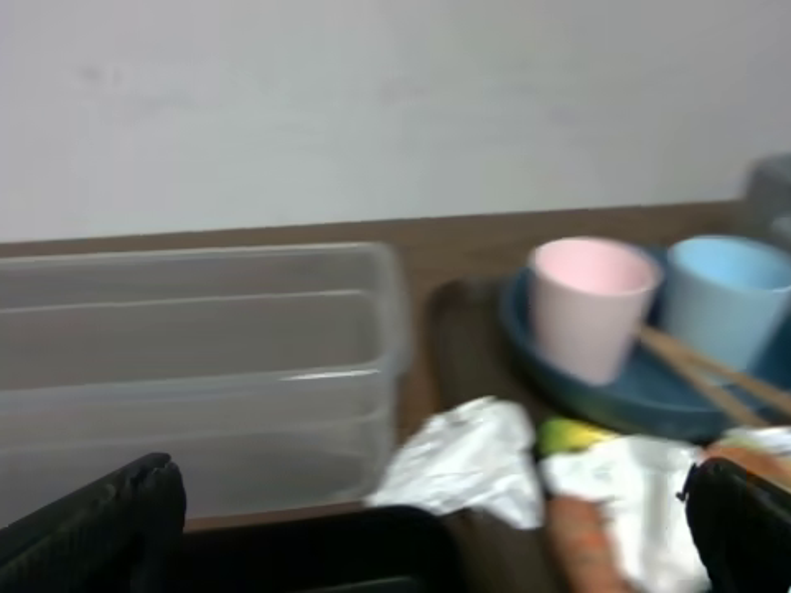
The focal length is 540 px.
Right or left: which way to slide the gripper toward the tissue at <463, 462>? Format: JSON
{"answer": "right"}

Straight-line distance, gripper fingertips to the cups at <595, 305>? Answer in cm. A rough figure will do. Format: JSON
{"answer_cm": 24}

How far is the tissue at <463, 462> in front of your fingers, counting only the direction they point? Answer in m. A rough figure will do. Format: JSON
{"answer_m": 0.13}

